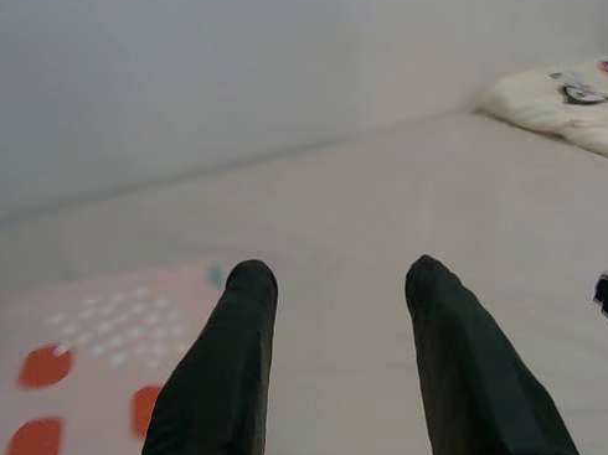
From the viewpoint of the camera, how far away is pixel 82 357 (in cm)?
44.9

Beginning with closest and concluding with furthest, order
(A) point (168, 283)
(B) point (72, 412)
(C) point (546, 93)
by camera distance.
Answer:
1. (B) point (72, 412)
2. (A) point (168, 283)
3. (C) point (546, 93)

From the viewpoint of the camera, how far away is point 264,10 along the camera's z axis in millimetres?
885

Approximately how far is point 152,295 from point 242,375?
0.498m

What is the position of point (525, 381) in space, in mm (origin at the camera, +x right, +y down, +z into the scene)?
(31, 21, 72)

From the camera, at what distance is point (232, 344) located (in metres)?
0.074

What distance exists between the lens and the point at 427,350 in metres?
0.090

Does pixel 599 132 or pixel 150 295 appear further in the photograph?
pixel 599 132

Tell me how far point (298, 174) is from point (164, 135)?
10.12 inches

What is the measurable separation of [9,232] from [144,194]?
22.8cm

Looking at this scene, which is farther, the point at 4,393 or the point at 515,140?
the point at 515,140

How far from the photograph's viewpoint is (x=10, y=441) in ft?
1.228

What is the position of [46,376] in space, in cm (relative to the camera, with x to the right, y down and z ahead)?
(-21.6, 12.5, 42.7)

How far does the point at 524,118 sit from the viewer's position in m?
1.125

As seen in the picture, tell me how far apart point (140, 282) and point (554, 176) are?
782 mm

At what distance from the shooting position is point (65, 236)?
82.6 cm

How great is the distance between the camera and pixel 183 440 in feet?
0.204

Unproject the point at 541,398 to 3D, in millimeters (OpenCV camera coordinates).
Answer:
(32, 23, 70)

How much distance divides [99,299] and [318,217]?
420 millimetres

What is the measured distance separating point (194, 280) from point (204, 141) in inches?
16.34

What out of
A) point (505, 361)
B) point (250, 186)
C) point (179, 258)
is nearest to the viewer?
point (505, 361)

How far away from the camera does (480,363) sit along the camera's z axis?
7.4cm

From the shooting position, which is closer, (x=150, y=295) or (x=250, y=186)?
(x=150, y=295)
